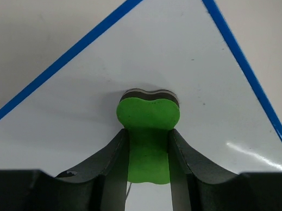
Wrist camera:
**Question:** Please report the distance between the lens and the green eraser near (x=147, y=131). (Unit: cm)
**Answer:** about 13.2 centimeters

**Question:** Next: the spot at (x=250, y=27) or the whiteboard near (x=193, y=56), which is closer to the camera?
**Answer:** the whiteboard near (x=193, y=56)

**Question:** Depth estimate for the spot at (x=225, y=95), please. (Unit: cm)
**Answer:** about 14.0 centimeters

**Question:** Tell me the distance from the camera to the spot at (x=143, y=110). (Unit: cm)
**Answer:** about 12.6 centimeters

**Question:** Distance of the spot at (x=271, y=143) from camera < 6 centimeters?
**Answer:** no

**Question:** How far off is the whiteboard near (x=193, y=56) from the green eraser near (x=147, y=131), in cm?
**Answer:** about 5.5 centimeters

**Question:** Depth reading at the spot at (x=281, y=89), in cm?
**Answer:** about 52.7 centimeters

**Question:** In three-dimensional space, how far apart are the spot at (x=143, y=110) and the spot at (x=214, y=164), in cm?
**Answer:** about 5.5 centimeters

